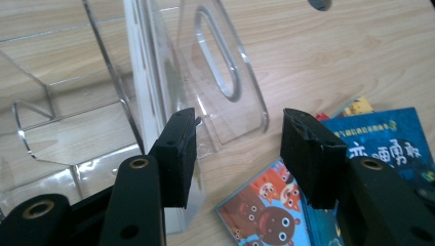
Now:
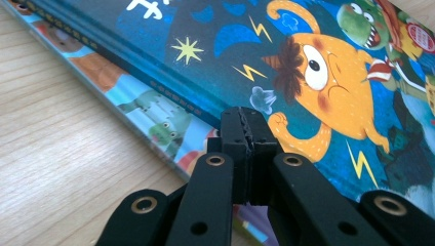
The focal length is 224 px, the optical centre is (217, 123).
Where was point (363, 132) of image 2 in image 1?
out of view
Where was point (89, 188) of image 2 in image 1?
out of view
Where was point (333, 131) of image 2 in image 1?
out of view
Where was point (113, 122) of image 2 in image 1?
out of view
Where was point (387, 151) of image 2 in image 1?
out of view
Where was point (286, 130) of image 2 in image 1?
out of view
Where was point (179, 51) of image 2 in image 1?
out of view
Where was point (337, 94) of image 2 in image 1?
out of view
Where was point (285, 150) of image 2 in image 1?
out of view
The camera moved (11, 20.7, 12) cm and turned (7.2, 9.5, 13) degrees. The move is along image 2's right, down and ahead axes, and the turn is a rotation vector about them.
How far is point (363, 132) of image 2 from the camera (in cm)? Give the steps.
Same point in image 1: out of view, so can't triangulate
Depth by eye ≈ 13.6 cm
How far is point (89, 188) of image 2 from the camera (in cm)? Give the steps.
Same point in image 1: out of view, so can't triangulate
Depth by eye ≈ 10.4 cm
